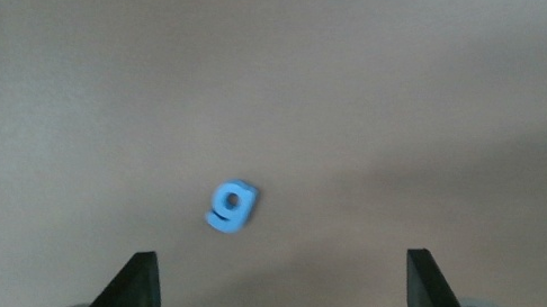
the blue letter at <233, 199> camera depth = 27.9cm
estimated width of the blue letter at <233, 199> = 2.5cm
